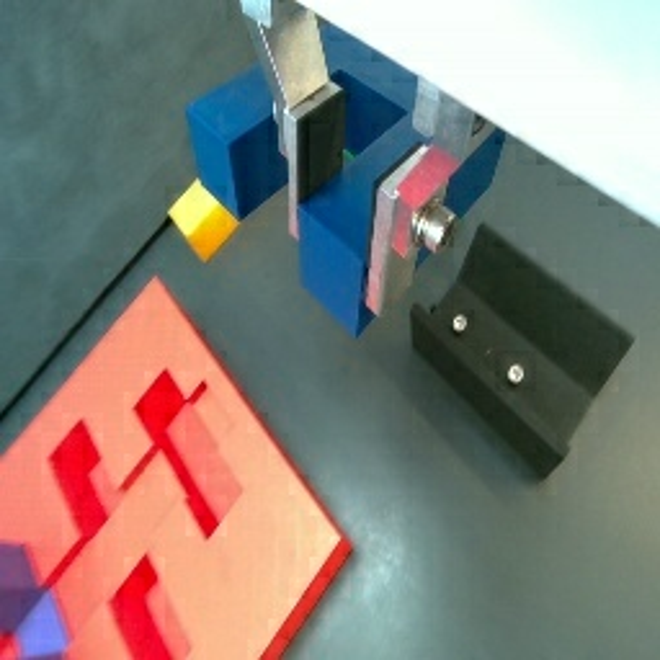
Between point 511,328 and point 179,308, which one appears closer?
point 511,328

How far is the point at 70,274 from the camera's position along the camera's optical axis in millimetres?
411

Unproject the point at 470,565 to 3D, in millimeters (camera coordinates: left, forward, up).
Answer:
(-100, 271, -118)

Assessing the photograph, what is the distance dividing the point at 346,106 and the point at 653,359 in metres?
0.261

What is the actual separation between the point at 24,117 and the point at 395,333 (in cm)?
38.1

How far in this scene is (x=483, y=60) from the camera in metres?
0.067

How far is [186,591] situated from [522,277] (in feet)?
0.938

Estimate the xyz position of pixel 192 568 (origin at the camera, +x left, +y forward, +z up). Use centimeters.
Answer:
(8.4, 25.9, -11.4)

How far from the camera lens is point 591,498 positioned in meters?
0.269

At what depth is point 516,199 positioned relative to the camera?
14.11 inches

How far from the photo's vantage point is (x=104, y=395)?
1.048 feet

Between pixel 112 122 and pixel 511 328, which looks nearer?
pixel 511 328

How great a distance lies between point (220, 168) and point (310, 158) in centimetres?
5.6

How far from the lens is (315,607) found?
0.284 m

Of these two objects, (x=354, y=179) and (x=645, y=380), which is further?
(x=645, y=380)

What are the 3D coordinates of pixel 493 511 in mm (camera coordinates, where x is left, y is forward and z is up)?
(-119, 279, -93)

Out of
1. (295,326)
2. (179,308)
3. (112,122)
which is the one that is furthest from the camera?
(112,122)

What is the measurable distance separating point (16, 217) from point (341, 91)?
39.0 centimetres

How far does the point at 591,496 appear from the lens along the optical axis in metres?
0.269

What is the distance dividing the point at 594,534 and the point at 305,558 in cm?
18.9

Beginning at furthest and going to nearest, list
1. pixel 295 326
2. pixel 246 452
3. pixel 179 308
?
pixel 295 326, pixel 179 308, pixel 246 452

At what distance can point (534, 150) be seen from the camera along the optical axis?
14.66 inches

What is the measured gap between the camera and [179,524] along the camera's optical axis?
0.889 ft
